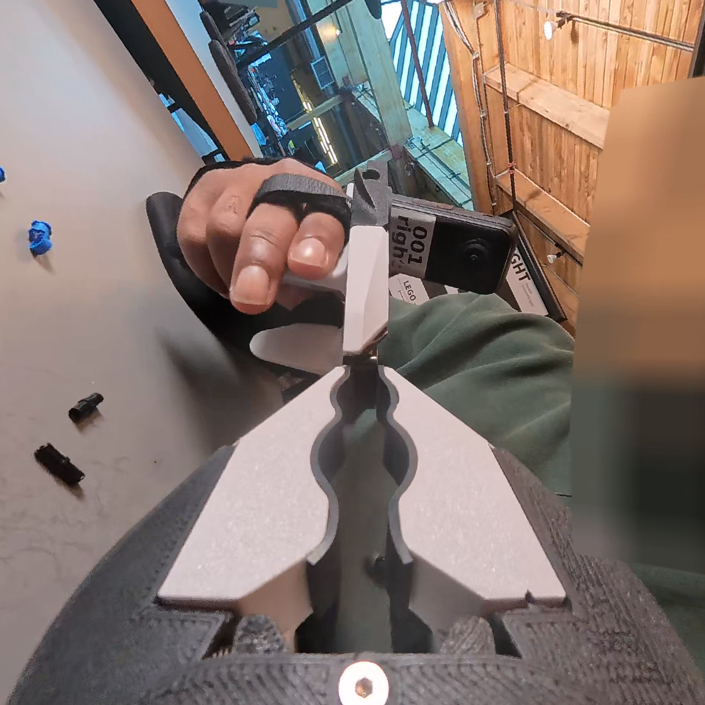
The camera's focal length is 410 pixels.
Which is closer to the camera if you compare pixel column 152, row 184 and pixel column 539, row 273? pixel column 152, row 184
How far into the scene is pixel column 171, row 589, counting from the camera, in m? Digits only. 0.062
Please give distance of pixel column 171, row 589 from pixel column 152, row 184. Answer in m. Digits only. 0.385
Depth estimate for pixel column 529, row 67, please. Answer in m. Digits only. 4.721
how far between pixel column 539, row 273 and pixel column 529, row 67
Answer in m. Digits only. 5.018
